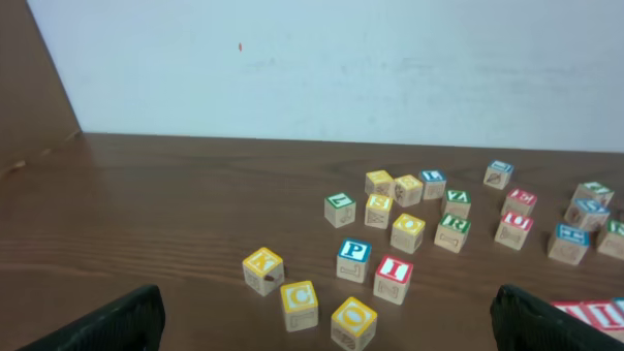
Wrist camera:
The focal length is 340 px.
fingers -> the cube located at (353,318): lateral, vertical, depth, in centimeters?
=> That's 2.5 centimetres right, 15.3 centimetres down and 13.5 centimetres forward.
